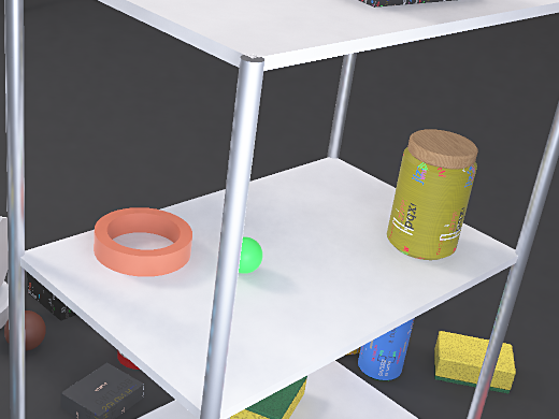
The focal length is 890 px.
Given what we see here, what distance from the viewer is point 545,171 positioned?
983 millimetres

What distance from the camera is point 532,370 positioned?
138.0cm

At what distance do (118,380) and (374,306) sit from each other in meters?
0.447

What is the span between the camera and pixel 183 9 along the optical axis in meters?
0.663

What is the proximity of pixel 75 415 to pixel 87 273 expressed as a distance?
0.346m

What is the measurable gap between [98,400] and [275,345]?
1.389 feet

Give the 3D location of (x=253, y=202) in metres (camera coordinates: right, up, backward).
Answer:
(-0.032, 0.008, -1.068)

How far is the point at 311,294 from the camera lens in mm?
905

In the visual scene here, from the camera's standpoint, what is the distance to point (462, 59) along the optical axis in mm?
2792

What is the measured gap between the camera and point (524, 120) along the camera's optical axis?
7.770 feet

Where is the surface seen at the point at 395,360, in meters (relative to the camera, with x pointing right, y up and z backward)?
(0.167, -0.218, -1.289)

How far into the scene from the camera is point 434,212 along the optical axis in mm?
963

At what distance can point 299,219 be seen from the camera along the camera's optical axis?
1044 mm

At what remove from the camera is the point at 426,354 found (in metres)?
1.381

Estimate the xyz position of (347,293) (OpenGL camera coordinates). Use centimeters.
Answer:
(7.0, -8.7, -91.6)
